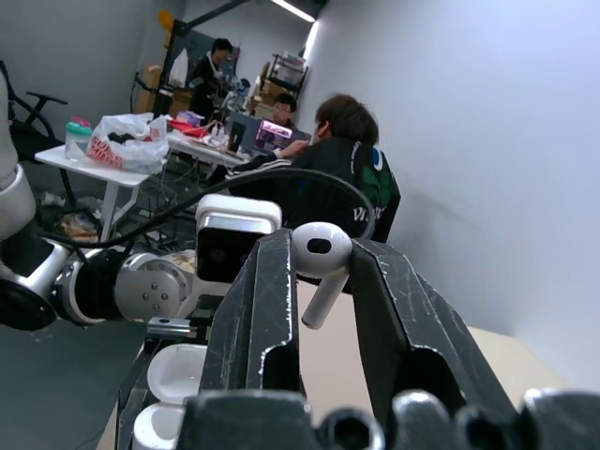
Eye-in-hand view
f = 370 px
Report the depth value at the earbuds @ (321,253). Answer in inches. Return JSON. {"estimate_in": 4.0}
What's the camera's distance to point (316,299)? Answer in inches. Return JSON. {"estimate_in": 4.8}
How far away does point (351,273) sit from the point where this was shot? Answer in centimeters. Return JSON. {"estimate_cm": 10.0}
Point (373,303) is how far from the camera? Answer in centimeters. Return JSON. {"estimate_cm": 7.5}
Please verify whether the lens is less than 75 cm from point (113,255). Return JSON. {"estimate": true}
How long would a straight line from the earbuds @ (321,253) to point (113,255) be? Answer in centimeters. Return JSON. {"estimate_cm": 26.5}
